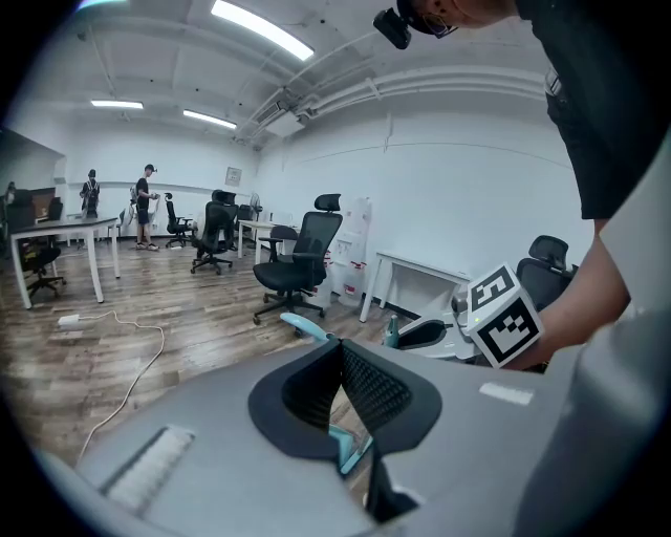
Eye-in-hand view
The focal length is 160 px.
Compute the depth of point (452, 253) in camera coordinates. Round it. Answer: About 1.5 m from the camera.
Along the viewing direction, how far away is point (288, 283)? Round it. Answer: Its depth is about 1.1 m.
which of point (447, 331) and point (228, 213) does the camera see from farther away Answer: The farther one is point (228, 213).
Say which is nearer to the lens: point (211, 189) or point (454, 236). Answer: Point (454, 236), it seems.
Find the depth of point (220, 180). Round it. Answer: It's roughly 3.6 m from the lens.
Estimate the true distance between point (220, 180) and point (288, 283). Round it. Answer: I get 4.6 m.
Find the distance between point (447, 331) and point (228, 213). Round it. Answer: About 2.4 m, straight-line.
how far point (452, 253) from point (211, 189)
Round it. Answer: roughly 5.5 m
